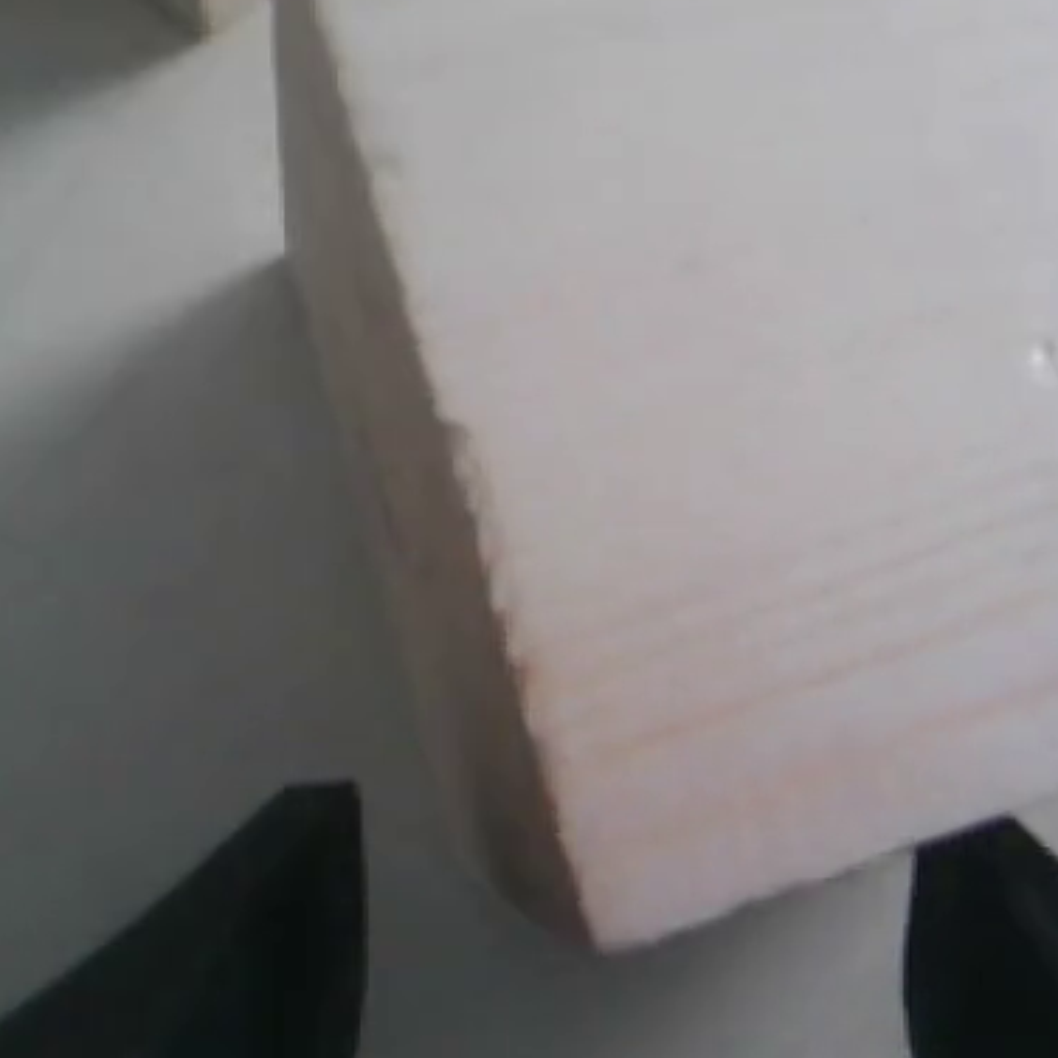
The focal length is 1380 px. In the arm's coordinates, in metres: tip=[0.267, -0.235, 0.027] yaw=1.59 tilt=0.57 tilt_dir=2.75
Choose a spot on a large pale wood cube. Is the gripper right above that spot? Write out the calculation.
Large pale wood cube: pixel (904, 386)
Spot straight below the gripper: (559, 852)
Offset right in the image ≈ 0.007 m
Offset up in the image ≈ 0.036 m
Image right, in the arm's axes = (cos(yaw), sin(yaw)) = (cos(1.59), sin(1.59)) = (-0.019, 1.000)
Image up, in the arm's axes = (-sin(yaw), cos(yaw)) = (-1.000, -0.019)
Move = offset right × image right + offset up × image up = 0.007 × (-0.019, 1.000) + 0.036 × (-1.000, -0.019) = (-0.036, 0.006) m
Target = tip + move = (0.267, -0.235) + (-0.036, 0.006) = (0.231, -0.229) m
Distance to move = √((-0.036)² + 0.006²) = 0.036 m
Lined up (within 0.02 m)? 0.036 ≥ 0.02, so no
